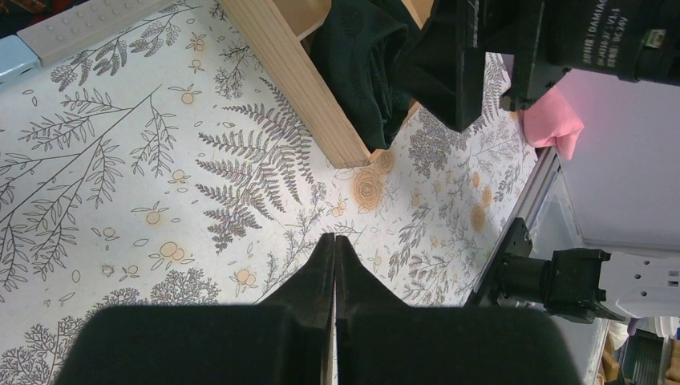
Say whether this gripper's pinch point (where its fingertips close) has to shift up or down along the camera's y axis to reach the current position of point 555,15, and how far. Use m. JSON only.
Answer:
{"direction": "up", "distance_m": 0.102}

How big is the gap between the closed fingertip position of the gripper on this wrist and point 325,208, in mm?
176

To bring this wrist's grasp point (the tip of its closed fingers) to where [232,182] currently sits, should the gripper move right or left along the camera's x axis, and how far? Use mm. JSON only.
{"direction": "left", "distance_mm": 83}

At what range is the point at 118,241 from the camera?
0.219m

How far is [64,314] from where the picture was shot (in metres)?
0.201

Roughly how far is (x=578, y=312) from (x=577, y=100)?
0.377 metres

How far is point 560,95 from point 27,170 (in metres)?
0.666

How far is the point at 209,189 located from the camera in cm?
25.6

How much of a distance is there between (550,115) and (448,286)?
0.336 meters

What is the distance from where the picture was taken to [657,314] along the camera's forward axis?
0.358m

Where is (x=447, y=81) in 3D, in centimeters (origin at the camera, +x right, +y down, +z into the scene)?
(6.3, -6.8, 20.3)

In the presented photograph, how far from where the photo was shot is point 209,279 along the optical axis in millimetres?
255

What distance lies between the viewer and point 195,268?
24.9 centimetres

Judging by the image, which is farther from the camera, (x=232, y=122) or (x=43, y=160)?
(x=232, y=122)

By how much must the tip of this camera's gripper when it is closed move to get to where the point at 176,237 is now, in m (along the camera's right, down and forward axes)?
(-0.114, 0.010, 0.092)

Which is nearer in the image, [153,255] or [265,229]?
[153,255]

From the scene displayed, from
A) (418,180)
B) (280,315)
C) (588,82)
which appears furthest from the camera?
(588,82)

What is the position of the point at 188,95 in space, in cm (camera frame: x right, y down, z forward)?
(-11.1, -7.3, 24.8)

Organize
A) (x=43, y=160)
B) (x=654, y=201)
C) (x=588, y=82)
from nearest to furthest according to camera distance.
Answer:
(x=43, y=160) → (x=588, y=82) → (x=654, y=201)

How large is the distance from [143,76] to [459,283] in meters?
0.425

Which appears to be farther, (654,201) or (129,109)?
(654,201)

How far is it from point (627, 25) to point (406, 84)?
119 mm

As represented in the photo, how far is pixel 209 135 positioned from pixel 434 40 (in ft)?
0.555

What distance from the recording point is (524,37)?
16.1 cm

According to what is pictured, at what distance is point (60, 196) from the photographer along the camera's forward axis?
20.1cm

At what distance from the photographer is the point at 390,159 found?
38.2 cm

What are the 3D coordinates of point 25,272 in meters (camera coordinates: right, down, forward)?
(-0.177, 0.043, 0.191)
